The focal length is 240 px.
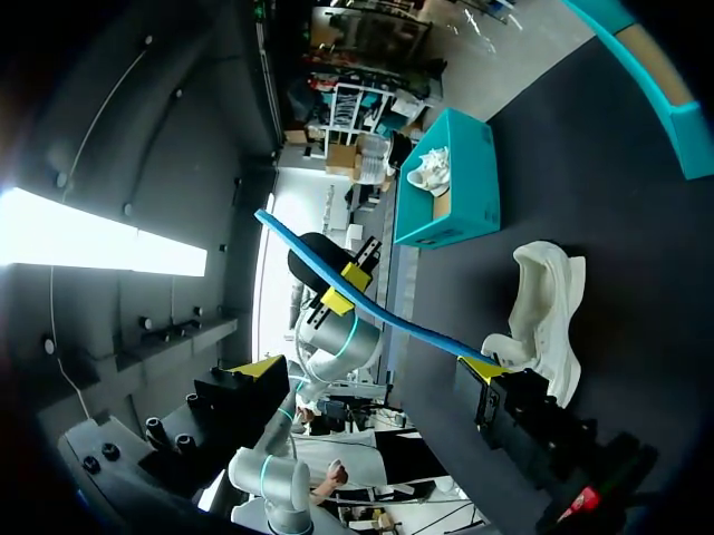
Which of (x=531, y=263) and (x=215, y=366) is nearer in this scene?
(x=531, y=263)

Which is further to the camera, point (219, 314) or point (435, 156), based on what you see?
point (219, 314)

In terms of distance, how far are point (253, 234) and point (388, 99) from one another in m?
3.682

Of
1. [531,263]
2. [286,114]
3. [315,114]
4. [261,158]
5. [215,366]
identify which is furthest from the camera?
[261,158]

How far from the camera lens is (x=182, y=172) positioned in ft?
7.389

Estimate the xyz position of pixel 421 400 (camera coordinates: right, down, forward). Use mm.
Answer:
(172, 447, 732)

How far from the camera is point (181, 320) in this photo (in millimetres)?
2729

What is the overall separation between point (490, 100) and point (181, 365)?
533.7 cm

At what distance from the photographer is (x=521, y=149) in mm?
380

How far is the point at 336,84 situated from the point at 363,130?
1281 millimetres

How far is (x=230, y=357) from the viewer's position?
429.8cm

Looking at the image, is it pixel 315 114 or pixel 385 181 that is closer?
pixel 385 181

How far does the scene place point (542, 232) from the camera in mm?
341

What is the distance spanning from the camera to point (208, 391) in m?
0.061

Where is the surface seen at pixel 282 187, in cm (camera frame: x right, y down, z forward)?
(-195.5, -189.4, 461.2)

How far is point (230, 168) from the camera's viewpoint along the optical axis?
12.263 feet

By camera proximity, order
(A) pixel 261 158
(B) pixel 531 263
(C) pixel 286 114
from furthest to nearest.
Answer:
(A) pixel 261 158, (C) pixel 286 114, (B) pixel 531 263

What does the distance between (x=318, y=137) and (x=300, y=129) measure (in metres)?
0.416

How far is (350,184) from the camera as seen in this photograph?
4.779m

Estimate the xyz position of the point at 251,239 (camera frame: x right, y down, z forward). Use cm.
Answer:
(-255.8, -75.1, 446.4)

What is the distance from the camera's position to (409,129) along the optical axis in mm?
3194

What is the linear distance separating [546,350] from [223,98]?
14.393 ft

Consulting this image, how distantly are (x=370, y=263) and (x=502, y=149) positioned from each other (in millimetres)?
451
